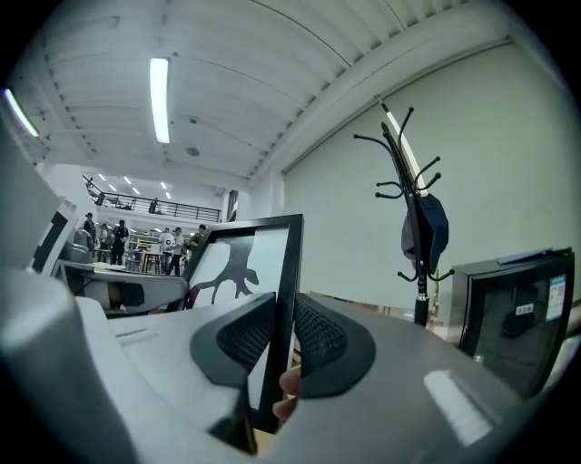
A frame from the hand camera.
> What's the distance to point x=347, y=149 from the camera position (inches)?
About 46.8 inches.
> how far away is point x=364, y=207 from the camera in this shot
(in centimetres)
101.7 centimetres.
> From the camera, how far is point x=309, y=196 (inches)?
Close to 62.5 inches.
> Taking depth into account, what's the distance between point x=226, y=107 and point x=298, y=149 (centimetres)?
Close to 106.2 centimetres.
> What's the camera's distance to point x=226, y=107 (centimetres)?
Roughly 124.6 centimetres from the viewpoint.
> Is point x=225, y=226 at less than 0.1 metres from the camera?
No
